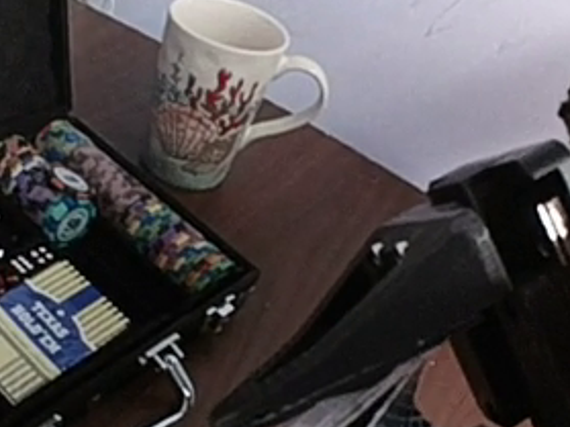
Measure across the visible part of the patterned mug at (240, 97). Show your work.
Physical size ~ 12.6 cm
Edges: (232, 161), (252, 7)
Size in pixels = sqrt((252 - 232)**2 + (161 - 7)**2) = 155 px
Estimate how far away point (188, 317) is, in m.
0.420
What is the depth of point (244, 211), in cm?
56.2
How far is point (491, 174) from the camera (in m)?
0.156
